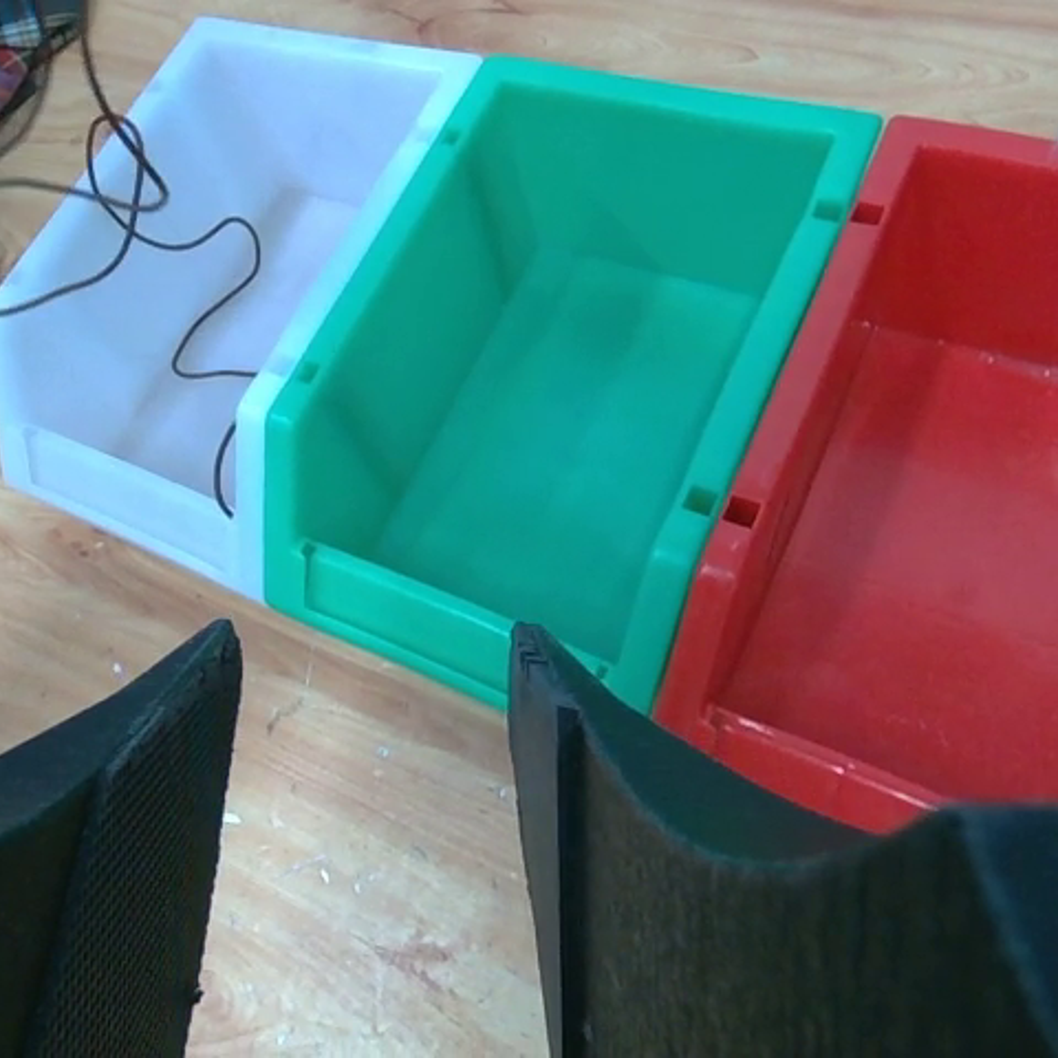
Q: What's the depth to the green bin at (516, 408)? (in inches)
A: 13.0 in
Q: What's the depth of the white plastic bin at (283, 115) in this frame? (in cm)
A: 35.9 cm
